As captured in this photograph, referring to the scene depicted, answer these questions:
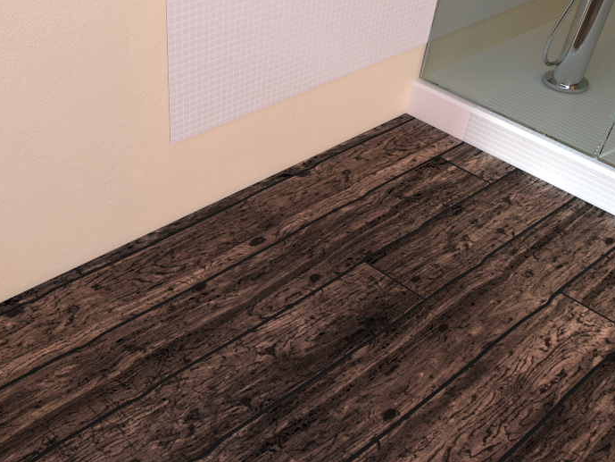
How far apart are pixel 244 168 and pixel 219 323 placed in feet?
1.87

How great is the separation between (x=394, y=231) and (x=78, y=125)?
939 mm

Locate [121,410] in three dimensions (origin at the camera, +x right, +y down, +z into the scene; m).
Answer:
(-0.40, 0.39, 1.68)

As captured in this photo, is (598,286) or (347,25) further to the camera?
(347,25)

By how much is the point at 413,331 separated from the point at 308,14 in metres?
0.88

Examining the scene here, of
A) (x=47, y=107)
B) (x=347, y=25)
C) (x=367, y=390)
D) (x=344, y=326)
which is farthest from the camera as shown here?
(x=347, y=25)

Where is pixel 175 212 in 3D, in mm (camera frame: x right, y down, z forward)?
(-368, -52, 2190)

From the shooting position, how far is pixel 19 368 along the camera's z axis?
5.71 ft

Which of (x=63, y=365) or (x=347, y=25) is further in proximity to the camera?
(x=347, y=25)

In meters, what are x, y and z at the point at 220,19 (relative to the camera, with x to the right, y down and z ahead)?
(-0.21, -0.51, 1.91)

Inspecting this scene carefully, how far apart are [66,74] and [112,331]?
23.6 inches

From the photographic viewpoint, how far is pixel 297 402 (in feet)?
5.71

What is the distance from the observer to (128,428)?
5.40 ft

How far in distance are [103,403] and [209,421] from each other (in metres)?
0.24

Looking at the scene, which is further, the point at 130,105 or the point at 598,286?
the point at 598,286

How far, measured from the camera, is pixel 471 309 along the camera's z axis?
203 centimetres

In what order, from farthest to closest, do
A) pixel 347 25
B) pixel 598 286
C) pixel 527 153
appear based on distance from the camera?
pixel 527 153 > pixel 347 25 > pixel 598 286

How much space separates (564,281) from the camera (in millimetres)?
2154

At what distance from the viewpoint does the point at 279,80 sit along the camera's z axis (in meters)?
2.20

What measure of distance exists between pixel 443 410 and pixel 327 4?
112 centimetres

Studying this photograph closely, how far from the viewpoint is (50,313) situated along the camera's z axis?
188cm

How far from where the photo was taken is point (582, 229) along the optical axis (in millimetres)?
2350

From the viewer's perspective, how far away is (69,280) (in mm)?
1978
